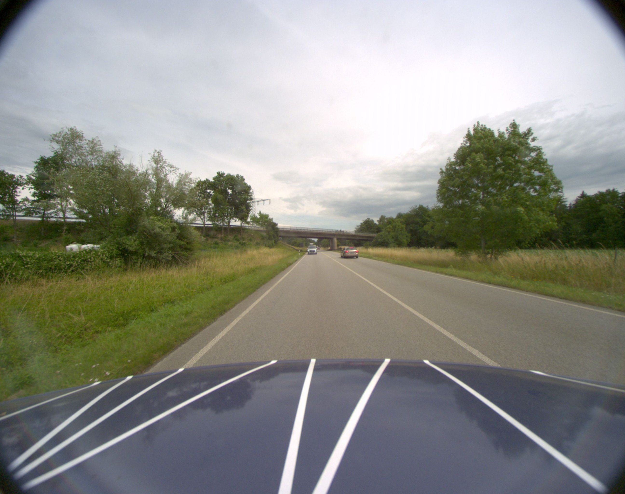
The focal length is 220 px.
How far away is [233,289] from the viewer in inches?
329

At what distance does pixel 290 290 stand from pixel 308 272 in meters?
5.83

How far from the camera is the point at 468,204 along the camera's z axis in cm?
1501

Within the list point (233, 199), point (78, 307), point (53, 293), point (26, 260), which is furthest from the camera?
point (233, 199)

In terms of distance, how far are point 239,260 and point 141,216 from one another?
41.5ft

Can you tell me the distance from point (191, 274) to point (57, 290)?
546cm

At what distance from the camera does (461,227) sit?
53.8ft

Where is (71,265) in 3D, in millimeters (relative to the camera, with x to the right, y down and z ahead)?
(-10287, 671, 9319)

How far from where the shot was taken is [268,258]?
103 ft

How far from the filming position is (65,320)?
5315 millimetres

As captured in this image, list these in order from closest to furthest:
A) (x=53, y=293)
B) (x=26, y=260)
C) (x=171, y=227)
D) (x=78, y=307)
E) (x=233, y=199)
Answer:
(x=78, y=307) → (x=53, y=293) → (x=26, y=260) → (x=171, y=227) → (x=233, y=199)

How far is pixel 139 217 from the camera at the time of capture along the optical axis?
12.3 m

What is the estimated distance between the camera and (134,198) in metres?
11.4

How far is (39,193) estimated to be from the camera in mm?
34448

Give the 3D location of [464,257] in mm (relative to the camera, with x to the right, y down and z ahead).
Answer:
(11208, 636, 16367)

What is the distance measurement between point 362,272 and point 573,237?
8693 centimetres

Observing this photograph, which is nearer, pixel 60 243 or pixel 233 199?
pixel 60 243

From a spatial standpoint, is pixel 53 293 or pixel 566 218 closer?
pixel 53 293

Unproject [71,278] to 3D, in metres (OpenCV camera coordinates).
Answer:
(-10.26, 1.22, 9.32)

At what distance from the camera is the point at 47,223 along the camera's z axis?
37.1 m

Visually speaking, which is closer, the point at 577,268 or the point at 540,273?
the point at 577,268

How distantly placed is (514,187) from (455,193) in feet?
10.8

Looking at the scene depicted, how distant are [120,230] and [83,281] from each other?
3396 mm
